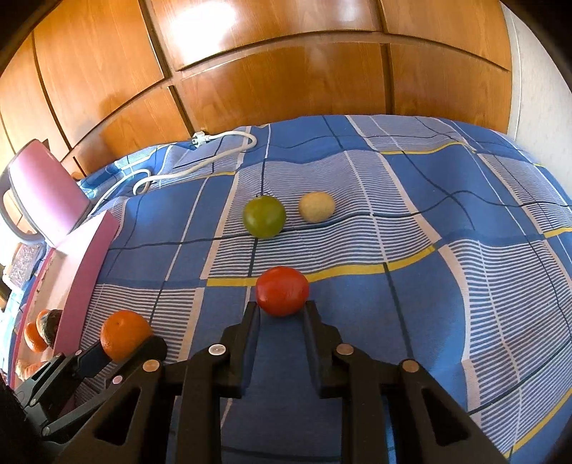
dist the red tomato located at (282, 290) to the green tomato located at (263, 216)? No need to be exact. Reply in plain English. Measured in 3D, the distance from the red tomato located at (282, 290) to the green tomato located at (263, 216) is 6 cm.
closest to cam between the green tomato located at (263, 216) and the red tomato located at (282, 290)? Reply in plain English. For the green tomato located at (263, 216) versus the red tomato located at (282, 290), closer to the camera is the red tomato.
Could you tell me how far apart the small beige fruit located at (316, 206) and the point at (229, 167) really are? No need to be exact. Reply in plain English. A string stretched from the small beige fruit located at (316, 206) to the point at (229, 167) would measure 15 cm.
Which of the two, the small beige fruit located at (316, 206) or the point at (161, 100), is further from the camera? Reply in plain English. Between the point at (161, 100) and the small beige fruit located at (316, 206), the one that lies farther from the camera is the point at (161, 100).
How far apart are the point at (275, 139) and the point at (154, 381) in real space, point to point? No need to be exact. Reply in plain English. The 3D distance between the point at (275, 139) and the point at (154, 381) comes to 31 cm.
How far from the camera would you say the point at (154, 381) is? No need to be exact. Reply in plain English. The point at (154, 381) has a depth from the camera of 6 cm.
